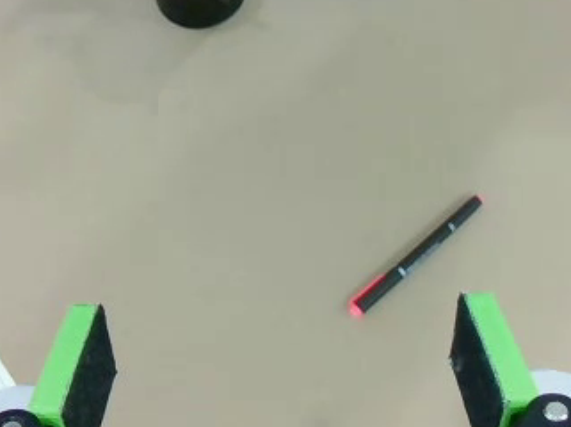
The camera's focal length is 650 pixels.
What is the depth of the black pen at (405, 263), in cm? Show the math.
Physical size ≈ 13.2 cm
Opposite edges: (351, 311), (480, 199)
Size in the image = √((480 − 351)² + (311 − 199)²) = 171 px
Depth = focal length × physical size / size in the image = 650 × 13.2 / 171 = 50.2 cm
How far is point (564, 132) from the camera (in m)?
0.508
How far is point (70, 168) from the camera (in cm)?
51.9
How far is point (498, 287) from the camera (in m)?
0.469
